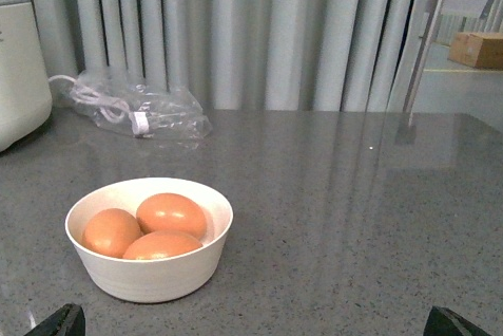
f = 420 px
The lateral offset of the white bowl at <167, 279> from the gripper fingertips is 3.8 centimeters to the left.
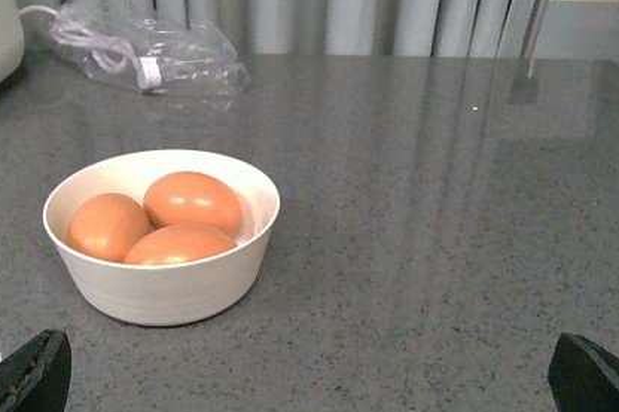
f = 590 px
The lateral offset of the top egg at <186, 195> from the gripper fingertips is 4.5 centimeters to the left.
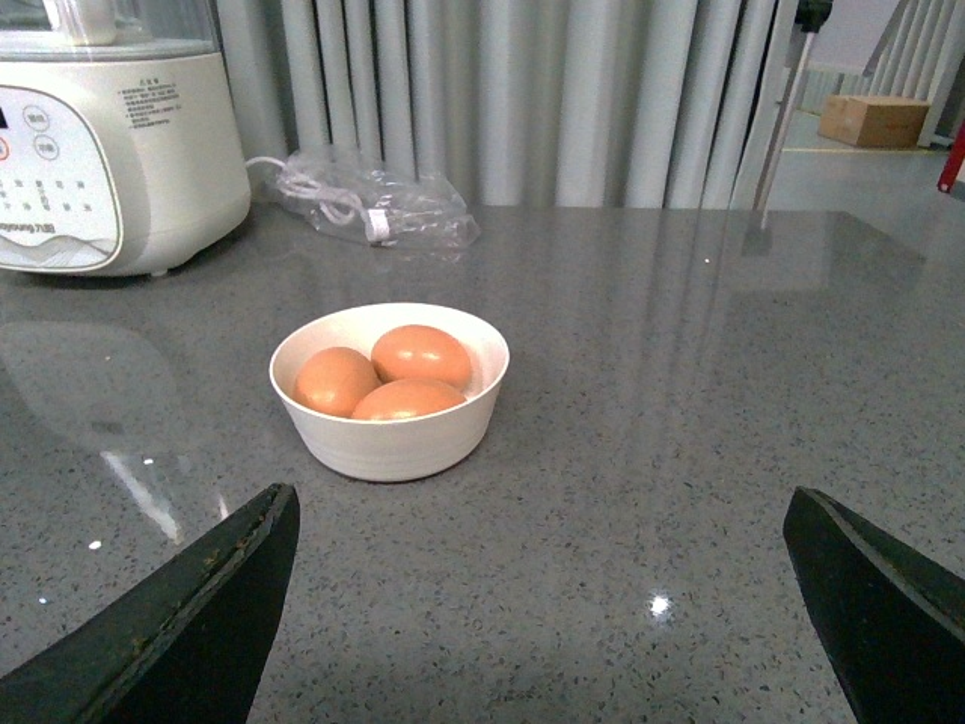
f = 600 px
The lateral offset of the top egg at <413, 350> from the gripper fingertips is 4.7 centimeters to the left.
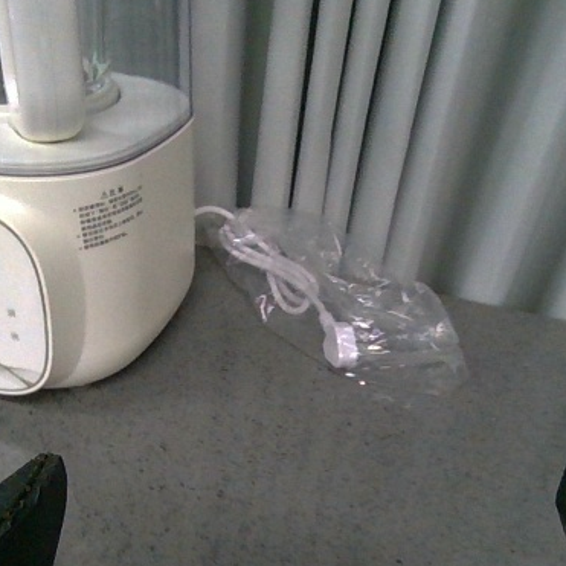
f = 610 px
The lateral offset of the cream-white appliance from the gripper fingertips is 13.6 centimeters to the left.
